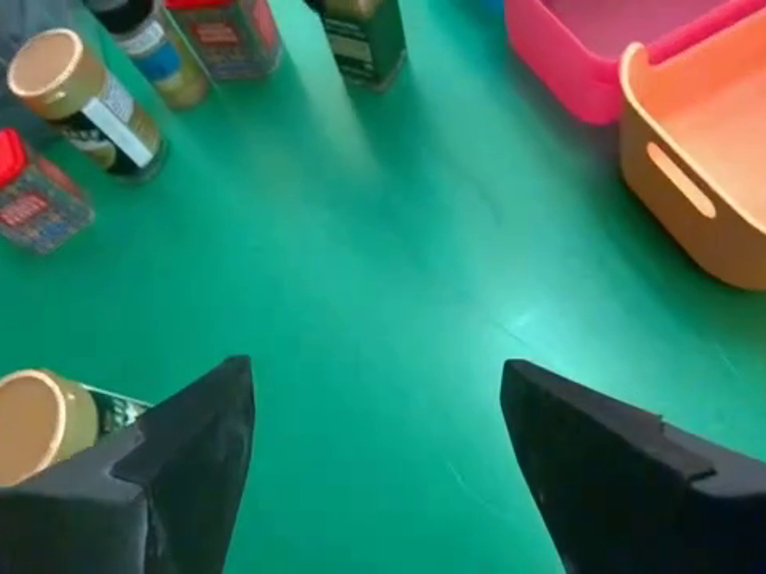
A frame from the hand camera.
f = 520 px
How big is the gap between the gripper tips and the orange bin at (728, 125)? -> The orange bin at (728, 125) is 327 millimetres away.
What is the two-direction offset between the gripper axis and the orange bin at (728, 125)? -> The gripper should go 229 millimetres right and 41 millimetres up.
